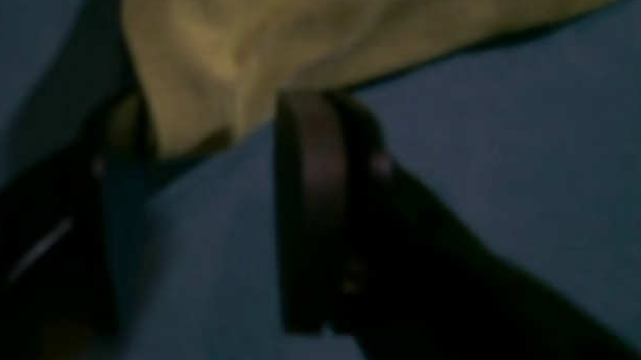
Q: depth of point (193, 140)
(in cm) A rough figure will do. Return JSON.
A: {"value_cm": 12}
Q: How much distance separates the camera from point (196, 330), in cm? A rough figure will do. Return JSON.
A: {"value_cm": 15}
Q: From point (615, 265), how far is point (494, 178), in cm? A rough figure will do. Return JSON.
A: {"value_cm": 4}
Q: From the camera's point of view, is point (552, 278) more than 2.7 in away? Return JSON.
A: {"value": true}
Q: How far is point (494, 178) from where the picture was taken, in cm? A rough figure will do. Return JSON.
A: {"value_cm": 16}
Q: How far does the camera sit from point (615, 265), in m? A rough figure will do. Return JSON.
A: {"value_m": 0.17}
